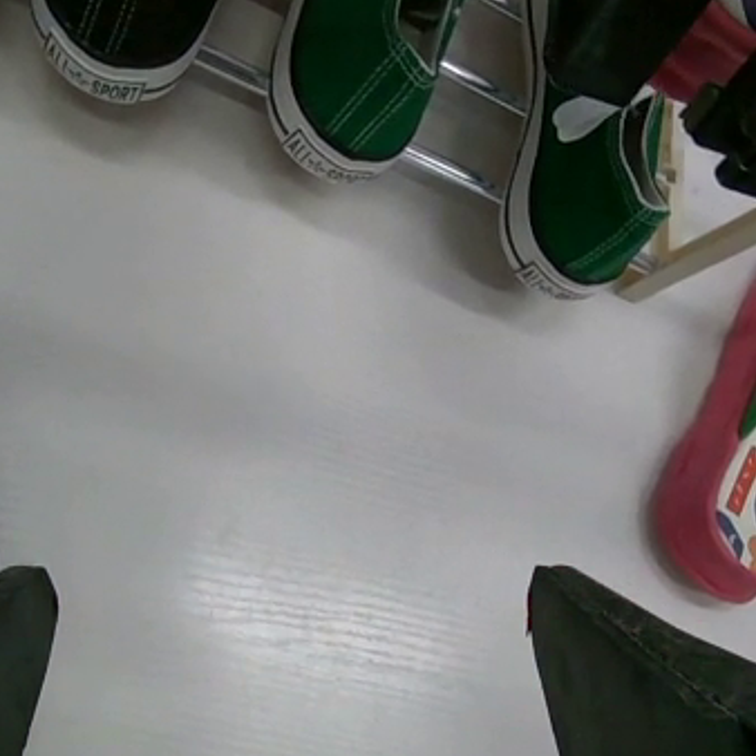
Q1. If a person looks straight into the lens, is the black sneaker near (126, 7) on their right side relative to the green sneaker near (374, 12)?
A1. yes

Q2. Which way, left or right, should a helper shove the black sneaker near (126, 7), as seen by the camera, so the gap between it and the gripper grows?
A2. left

